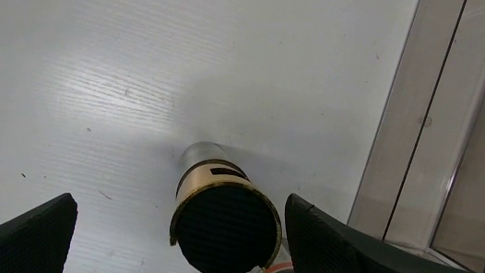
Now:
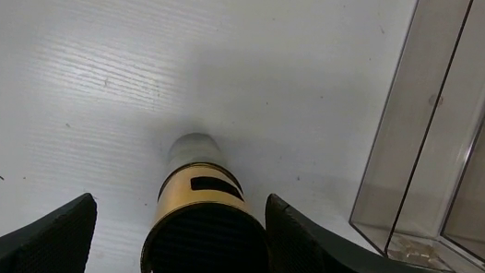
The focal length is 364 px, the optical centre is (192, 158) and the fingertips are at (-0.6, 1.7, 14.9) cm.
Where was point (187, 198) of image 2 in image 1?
[210, 179]
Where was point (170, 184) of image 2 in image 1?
[189, 176]
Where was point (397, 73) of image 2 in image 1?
[391, 94]
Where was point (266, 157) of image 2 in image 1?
[271, 167]
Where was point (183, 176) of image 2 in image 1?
[201, 169]
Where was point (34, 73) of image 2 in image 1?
[60, 80]
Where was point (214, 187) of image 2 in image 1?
[232, 174]
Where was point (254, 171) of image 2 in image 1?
[259, 179]
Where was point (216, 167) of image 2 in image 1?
[230, 164]
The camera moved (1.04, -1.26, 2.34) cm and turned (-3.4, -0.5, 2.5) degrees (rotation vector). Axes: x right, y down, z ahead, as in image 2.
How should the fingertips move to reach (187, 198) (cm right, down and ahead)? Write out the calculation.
In image 1: (210, 179)
Lens distortion: small
Corrected for the turn = (210, 179) rotated by (3.4, 0.5, -2.5) degrees = (214, 157)
Parallax in y = 157 - 198 = -41 px
Pixels from centre = 157 - 158 = -1 px
Depth = (focal length * move down - pixels from centre * move ahead) / parallax = (364 * (-1.26) - (-1) * 2.34) / (-41) = (-458.64 - (-2.34)) / (-41) = -456.3 / (-41) = 11.1 cm
Right of the camera = (x - centre x) * depth / focal length = (187 - 192) * 11.1 / 364 = -0.2 cm
Down from the camera = (y - centre y) * depth / focal length = (198 - 158) * 11.1 / 364 = 1.2 cm
From the fingertips = (right, down, depth) - fingertips = (-0.2, 1.2, 11.1) - (-0.6, 1.7, 14.9) = (0.4, -0.5, -3.8) cm
Would the fingertips close on that exact spot? no
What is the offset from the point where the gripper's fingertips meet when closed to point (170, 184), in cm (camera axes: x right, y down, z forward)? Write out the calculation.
In image 1: (189, 176)
Lens distortion: small
Corrected for the turn = (189, 176) rotated by (3.4, 0.5, -2.5) degrees = (192, 154)
Parallax in y = 154 - 184 = -30 px
Pixels from centre = 154 - 158 = -4 px
Depth = (focal length * move down - pixels from centre * move ahead) / parallax = (364 * (-1.26) - (-4) * 2.34) / (-30) = (-458.64 - (-9.36)) / (-30) = -449.28 / (-30) = 15.0 cm
Right of the camera = (x - centre x) * depth / focal length = (170 - 192) * 15.0 / 364 = -0.9 cm
Down from the camera = (y - centre y) * depth / focal length = (184 - 158) * 15.0 / 364 = 1.1 cm
From the fingertips = (right, down, depth) - fingertips = (-0.9, 1.1, 15.0) - (-0.6, 1.7, 14.9) = (-0.3, -0.6, 0.1) cm
Would the fingertips close on that exact spot? yes
